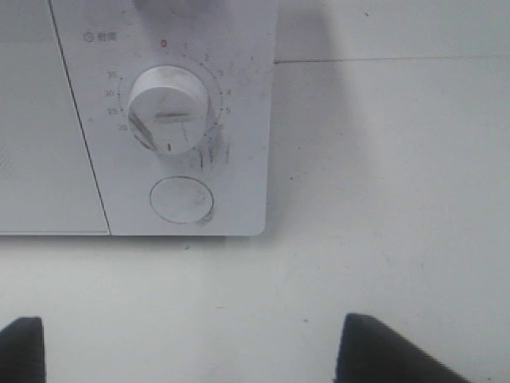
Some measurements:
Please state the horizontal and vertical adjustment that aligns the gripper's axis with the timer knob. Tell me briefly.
8 mm to the left and 40 mm up, roughly.

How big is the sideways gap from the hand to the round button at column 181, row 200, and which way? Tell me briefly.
2 mm to the left, roughly.

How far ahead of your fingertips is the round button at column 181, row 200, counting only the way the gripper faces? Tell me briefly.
Estimated 162 mm.

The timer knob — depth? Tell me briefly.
It's about 218 mm away.

